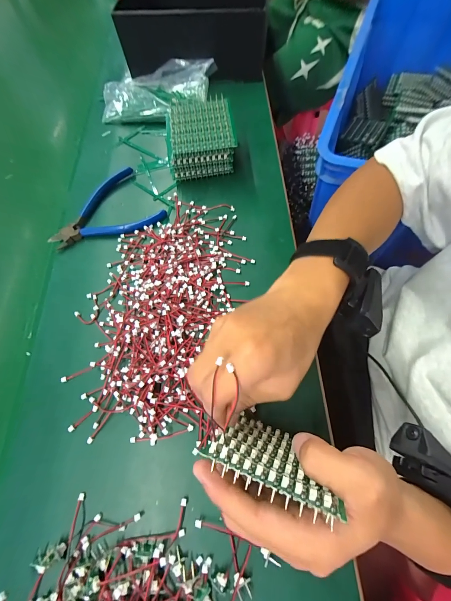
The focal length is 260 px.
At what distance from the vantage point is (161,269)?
29.8cm

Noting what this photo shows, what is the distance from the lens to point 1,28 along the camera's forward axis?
1014mm

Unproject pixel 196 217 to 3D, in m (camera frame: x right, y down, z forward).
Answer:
(-0.037, -0.106, 0.334)

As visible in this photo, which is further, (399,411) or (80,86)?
(80,86)

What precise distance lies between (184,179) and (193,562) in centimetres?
40.2

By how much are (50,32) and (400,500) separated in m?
1.675

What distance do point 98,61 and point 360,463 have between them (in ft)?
5.363

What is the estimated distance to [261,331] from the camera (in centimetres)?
16.6

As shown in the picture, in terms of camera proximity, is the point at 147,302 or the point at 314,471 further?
the point at 147,302

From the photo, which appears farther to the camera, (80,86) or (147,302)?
(80,86)

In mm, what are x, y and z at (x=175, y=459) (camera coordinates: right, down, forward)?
(-45, 143, 235)

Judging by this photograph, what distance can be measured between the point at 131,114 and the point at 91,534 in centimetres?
53.6

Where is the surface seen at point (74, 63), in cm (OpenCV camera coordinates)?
(-65.5, -103.0, 113.7)

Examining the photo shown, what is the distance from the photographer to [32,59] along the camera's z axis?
3.631ft

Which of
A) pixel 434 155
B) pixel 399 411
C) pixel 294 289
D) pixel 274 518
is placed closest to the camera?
pixel 274 518

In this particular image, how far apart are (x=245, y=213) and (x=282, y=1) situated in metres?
1.200

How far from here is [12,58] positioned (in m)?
1.093

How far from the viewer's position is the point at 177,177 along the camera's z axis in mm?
355

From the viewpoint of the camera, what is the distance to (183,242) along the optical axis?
0.318m

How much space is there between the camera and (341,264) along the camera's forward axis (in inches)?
8.50

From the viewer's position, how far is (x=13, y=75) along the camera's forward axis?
1140 millimetres

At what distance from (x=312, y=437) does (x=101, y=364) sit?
21.0 cm

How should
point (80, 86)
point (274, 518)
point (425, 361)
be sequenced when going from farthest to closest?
point (80, 86)
point (425, 361)
point (274, 518)
